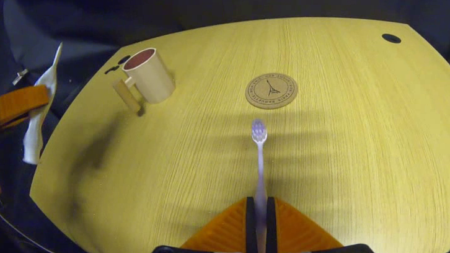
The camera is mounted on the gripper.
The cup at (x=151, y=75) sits three hundred twenty-three millimetres from the camera.
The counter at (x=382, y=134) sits two hundred forty millimetres from the camera.
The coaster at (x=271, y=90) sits three hundred thirty-five millimetres from the camera.
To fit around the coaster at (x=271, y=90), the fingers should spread eighty-seven millimetres.
